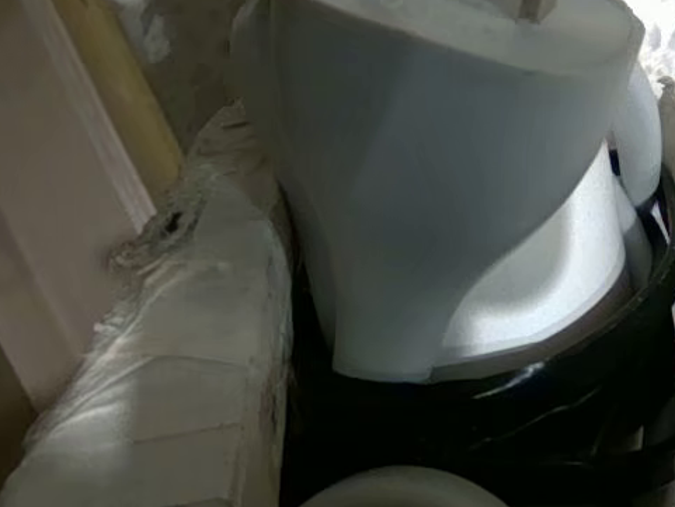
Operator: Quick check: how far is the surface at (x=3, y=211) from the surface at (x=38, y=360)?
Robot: Roughly 0.110 m in a straight line.
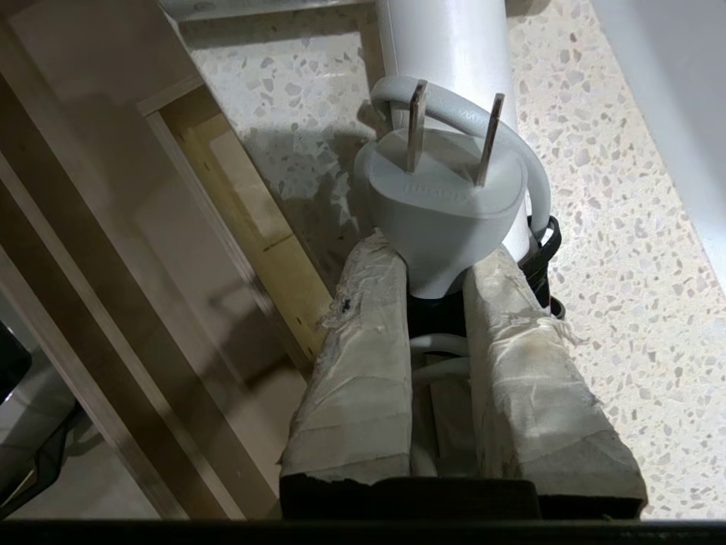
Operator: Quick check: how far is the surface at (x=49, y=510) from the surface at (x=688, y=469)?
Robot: Roughly 1.100 m in a straight line.
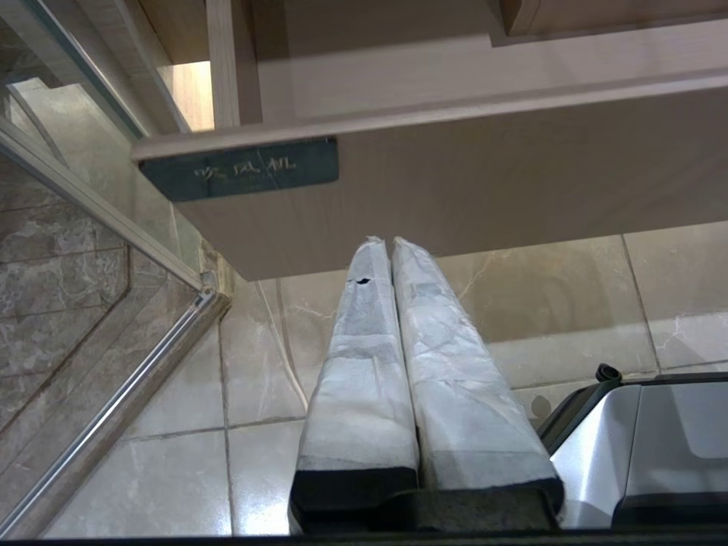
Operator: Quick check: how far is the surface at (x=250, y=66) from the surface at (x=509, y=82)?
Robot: Roughly 0.222 m in a straight line.
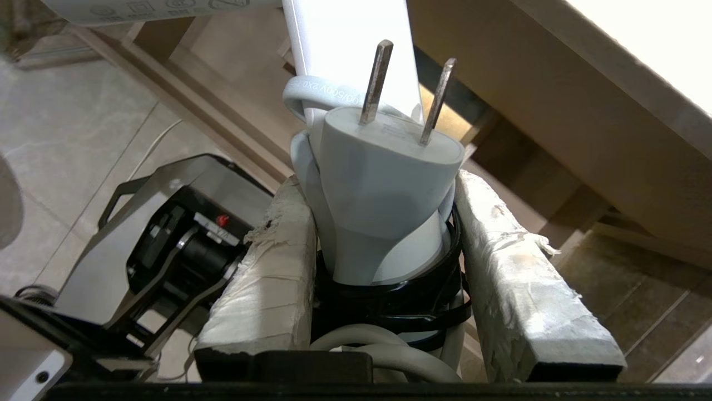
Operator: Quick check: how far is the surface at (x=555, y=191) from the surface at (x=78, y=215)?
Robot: Roughly 1.304 m in a straight line.
